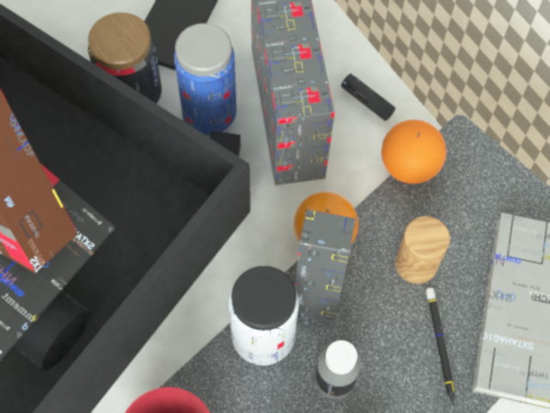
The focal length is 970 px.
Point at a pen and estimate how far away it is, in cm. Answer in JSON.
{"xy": [441, 344], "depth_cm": 104.7}
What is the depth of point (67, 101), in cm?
117.4
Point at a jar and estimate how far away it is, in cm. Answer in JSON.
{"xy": [126, 52], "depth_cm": 106.9}
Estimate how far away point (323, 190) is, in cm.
113.3
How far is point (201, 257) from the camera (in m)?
1.05
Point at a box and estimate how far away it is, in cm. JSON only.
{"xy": [292, 89], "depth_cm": 101.1}
